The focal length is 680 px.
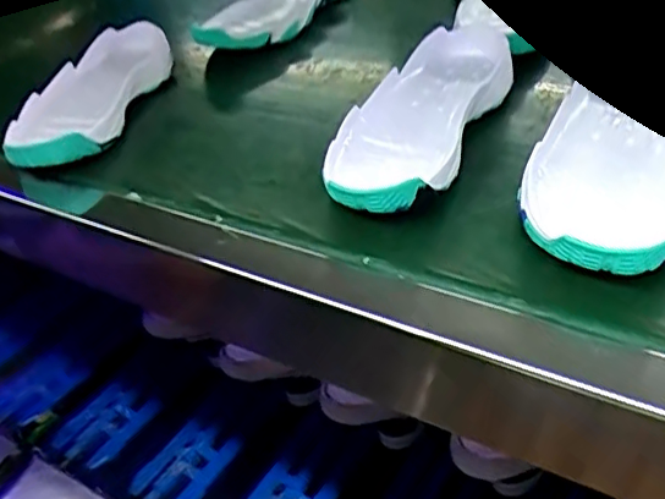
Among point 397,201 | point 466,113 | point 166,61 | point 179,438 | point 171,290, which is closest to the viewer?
point 397,201

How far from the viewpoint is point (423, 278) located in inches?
16.34

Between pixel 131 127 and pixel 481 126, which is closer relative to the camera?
pixel 481 126

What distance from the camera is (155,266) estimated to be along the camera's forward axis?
125.5 cm

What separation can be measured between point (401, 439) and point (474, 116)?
0.432 metres

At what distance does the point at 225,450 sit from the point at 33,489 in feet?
0.739

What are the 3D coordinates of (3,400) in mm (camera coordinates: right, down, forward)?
(-455, 209, 943)

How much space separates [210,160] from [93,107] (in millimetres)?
199

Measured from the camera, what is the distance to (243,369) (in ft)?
2.512

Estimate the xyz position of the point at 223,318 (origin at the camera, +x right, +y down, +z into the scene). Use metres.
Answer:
(-0.154, 0.098, 0.964)

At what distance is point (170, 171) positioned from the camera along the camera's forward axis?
55.6 cm

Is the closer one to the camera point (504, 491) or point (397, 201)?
point (397, 201)

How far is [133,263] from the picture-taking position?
122.9 centimetres

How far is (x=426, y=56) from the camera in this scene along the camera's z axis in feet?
1.884

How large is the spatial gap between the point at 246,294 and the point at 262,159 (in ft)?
1.345

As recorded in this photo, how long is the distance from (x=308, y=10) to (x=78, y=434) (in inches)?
23.88

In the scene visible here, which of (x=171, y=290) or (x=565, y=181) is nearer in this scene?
(x=565, y=181)

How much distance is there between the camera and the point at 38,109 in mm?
598

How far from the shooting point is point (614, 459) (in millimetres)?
719

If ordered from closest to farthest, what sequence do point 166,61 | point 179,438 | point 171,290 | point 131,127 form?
point 131,127 < point 166,61 < point 179,438 < point 171,290

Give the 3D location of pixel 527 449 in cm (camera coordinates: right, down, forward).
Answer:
(22.7, 23.2, 79.3)

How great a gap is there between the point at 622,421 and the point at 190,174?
1.699 feet

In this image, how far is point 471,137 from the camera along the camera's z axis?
1.781 feet
